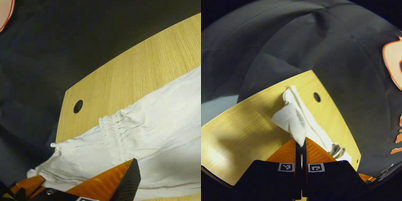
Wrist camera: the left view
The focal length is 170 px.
Could you check which is nearer to the camera, the spot at (97, 56) or the spot at (120, 176)?
spot at (120, 176)
How much farther from the viewer is the spot at (110, 88) than the spot at (120, 127) in millimetres? A rough figure will do. Just the number.
177
The spot at (132, 140) — depth in millimetres? A rough figure will do. Just the number.
292
